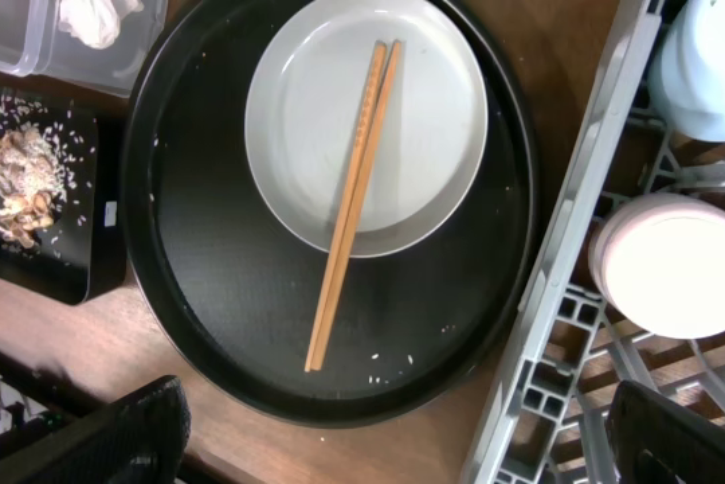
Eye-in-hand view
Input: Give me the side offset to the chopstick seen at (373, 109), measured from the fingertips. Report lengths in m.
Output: Left: 0.015 meters.
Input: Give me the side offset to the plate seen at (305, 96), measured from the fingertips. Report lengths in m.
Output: Left: 0.070 meters.
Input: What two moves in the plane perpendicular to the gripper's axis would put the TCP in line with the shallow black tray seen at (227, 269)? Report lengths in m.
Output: Left: 0.148 meters; down: 0.112 meters.
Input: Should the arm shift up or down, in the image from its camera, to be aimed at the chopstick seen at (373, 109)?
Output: Up.
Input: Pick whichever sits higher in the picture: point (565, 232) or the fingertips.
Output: Point (565, 232).
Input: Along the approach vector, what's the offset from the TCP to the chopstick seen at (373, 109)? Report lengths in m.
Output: 0.254 meters.
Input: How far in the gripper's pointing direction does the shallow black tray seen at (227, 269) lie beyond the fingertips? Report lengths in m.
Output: 0.268 meters.
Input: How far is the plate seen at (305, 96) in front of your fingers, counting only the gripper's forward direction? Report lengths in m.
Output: 0.283 meters.
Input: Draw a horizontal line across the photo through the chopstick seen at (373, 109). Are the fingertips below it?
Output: Yes.
